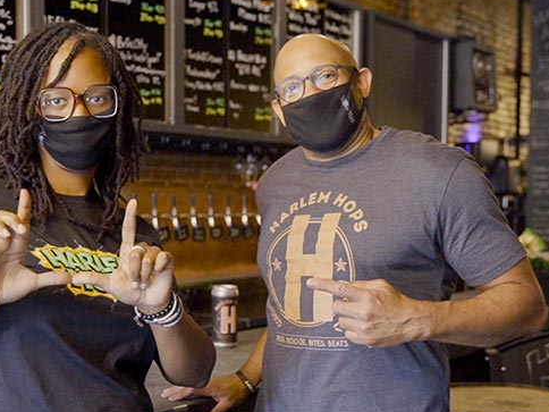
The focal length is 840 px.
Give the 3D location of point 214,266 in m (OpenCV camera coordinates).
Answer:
(-0.36, 0.36, 5.02)

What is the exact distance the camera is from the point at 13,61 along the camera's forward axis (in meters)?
1.47

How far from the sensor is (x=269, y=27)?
16.5 feet

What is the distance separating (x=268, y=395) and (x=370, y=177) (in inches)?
18.8

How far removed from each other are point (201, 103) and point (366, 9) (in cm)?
176

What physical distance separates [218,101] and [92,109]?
326cm

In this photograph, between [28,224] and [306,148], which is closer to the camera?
[28,224]

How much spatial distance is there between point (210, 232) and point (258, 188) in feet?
10.0

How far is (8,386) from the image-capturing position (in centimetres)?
128

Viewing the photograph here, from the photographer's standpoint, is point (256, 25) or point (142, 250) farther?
point (256, 25)

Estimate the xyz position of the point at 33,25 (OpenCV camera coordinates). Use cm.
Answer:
(-104, -78, 357)

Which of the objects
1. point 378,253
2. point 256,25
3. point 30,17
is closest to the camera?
point 378,253

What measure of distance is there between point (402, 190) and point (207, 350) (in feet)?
1.55

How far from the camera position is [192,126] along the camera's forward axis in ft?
14.6

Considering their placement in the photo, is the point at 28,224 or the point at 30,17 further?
the point at 30,17

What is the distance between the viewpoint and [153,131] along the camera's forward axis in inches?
166

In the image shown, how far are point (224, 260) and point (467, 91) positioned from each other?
290cm

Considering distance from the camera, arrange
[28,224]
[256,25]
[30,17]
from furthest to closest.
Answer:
[256,25]
[30,17]
[28,224]

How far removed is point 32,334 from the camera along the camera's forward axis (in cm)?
130

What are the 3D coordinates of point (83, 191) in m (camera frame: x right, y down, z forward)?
(-0.35, -0.03, 1.51)

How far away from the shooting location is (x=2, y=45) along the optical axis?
348cm

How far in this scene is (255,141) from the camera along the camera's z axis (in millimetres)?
4906

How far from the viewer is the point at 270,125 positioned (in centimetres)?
504
